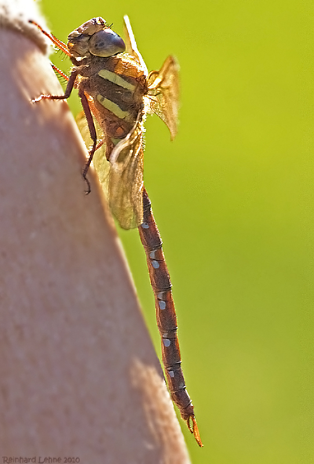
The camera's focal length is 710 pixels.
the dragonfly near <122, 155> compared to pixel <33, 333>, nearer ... Pixel <33, 333>
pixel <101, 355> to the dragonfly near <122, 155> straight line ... 39 millimetres
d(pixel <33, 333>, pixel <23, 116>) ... 26 millimetres
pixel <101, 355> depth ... 86 millimetres
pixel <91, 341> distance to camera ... 86 millimetres
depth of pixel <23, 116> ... 86 millimetres
